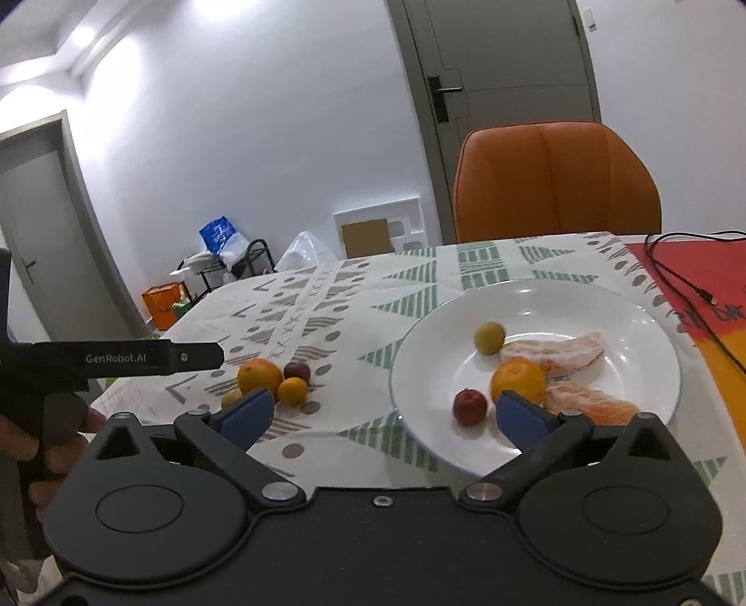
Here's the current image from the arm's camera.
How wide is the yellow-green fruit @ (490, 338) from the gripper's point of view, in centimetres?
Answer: 2.6 centimetres
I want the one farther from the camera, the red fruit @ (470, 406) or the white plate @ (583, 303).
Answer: The white plate is the farther one.
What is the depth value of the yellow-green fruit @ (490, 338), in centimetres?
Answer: Around 27.1 centimetres.
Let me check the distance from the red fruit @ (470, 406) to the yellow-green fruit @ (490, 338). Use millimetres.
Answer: About 74 millimetres.
